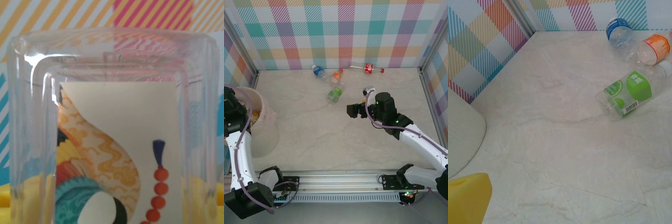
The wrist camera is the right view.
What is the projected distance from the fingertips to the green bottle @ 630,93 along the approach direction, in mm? About 255mm, forward only.
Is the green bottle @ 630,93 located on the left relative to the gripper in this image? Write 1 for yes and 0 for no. 0
